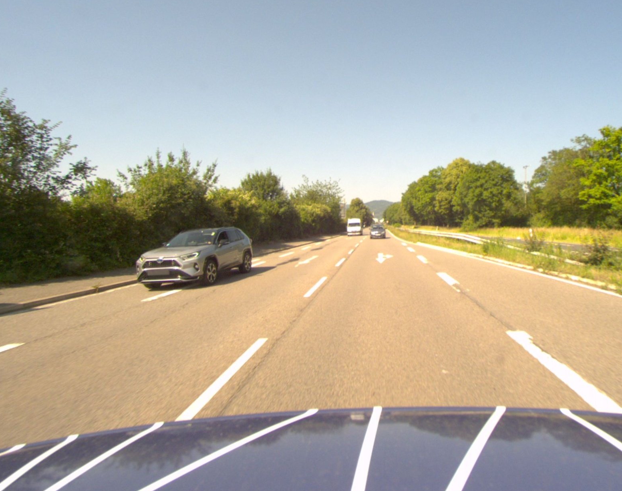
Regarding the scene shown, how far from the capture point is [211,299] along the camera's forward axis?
379 inches

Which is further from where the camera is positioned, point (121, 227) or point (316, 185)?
point (316, 185)

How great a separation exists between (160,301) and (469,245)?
16.3m

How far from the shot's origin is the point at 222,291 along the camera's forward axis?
35.0 feet

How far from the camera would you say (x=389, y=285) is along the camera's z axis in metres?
9.92

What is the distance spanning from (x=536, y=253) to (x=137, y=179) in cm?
1951

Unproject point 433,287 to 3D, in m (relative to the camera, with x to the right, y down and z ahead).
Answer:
(3.26, 1.09, 9.15)

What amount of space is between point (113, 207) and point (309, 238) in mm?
26825

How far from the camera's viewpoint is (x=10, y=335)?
7778 millimetres

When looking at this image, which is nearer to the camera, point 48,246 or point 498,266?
point 498,266

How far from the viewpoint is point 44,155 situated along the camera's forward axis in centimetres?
1301

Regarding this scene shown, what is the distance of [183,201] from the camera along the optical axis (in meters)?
20.0

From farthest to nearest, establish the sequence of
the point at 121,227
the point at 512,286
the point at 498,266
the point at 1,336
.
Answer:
the point at 121,227 → the point at 498,266 → the point at 512,286 → the point at 1,336

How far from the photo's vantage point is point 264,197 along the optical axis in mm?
35360

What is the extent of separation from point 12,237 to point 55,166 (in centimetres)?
237

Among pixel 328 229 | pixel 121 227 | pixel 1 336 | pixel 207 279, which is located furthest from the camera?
pixel 328 229

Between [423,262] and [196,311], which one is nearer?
[196,311]

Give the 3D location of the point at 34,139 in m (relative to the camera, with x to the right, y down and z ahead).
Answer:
(-7.99, -3.22, 12.46)

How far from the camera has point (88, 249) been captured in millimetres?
14946

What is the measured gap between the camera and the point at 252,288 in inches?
431

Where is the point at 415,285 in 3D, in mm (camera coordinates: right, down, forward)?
(2886, 1093, 9556)

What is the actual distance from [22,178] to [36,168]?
883mm

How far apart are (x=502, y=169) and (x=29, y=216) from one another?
59.0 m
